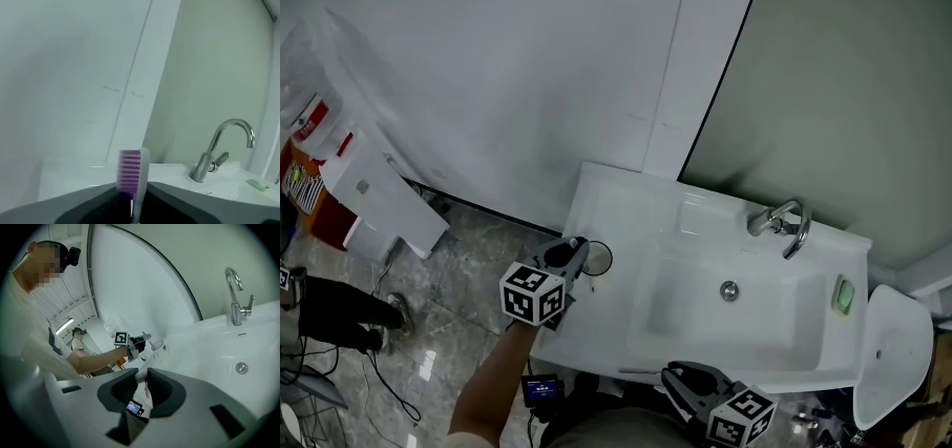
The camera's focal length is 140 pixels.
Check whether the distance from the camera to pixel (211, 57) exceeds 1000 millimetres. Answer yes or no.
no
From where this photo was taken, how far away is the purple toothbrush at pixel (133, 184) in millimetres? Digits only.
82
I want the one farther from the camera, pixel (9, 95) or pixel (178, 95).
pixel (178, 95)
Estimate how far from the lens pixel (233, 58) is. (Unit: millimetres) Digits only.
801
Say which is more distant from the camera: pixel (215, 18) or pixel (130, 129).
pixel (215, 18)
